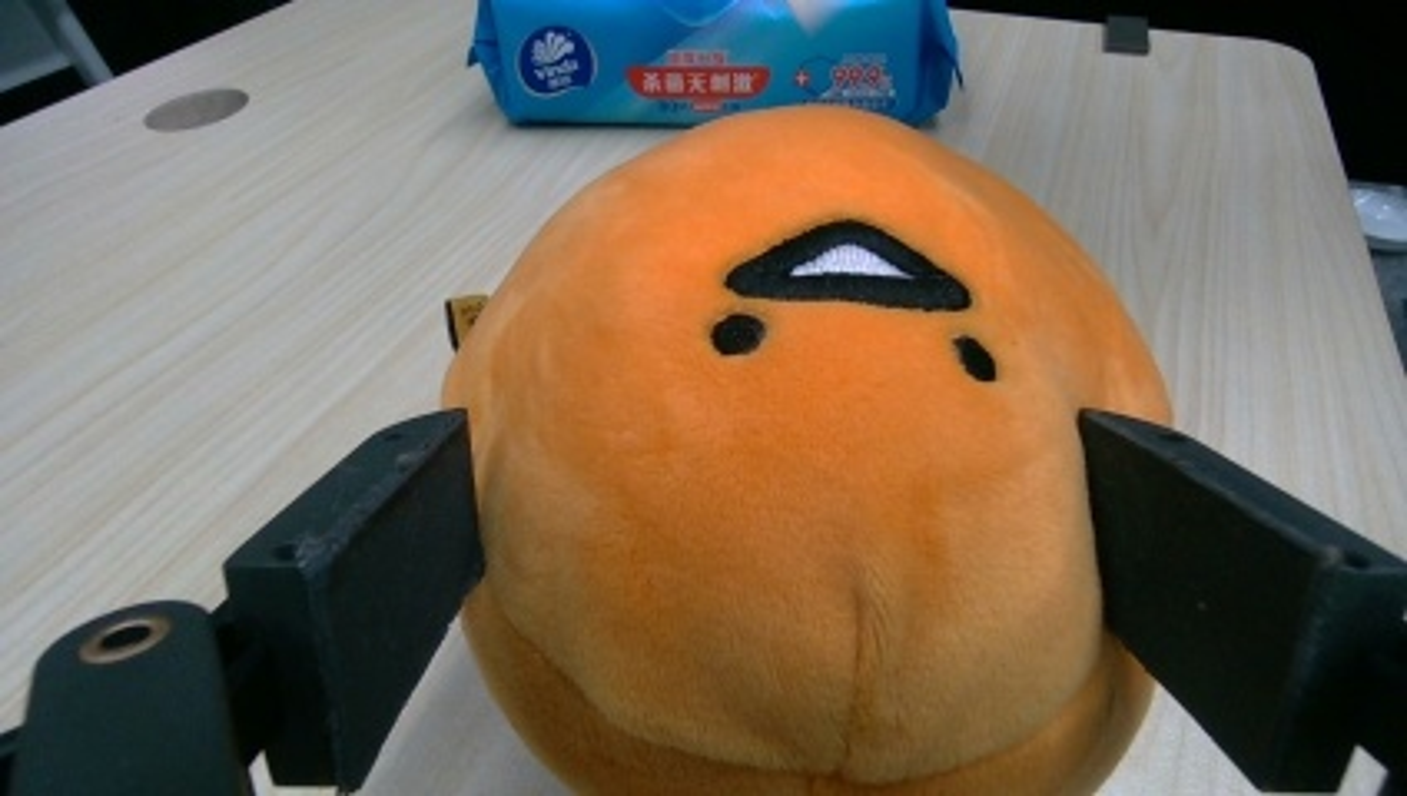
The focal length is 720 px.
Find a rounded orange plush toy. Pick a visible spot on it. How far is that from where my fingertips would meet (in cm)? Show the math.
Where the fingertips would meet: at (764, 446), depth ~ 11.4 cm
Rounded orange plush toy: at (798, 339), depth ~ 7.8 cm
Ahead = object depth - fingertip depth = 7.8 - 11.4 = -3.6 cm
Right of the fingertips ~ 0.1 cm
Down from the fingertips ~ -1.4 cm
Total distance = sqrt(ahead**2 + right**2 + down**2) = sqrt((-3.6)**2 + 0.1**2 + (-1.4)**2) = 3.9 cm
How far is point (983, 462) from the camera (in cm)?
7.5
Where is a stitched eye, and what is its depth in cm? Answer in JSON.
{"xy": [973, 356], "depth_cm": 8.2}
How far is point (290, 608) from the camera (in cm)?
5.9
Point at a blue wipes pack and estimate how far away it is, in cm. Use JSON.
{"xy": [592, 61], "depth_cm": 30.7}
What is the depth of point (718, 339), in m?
0.080
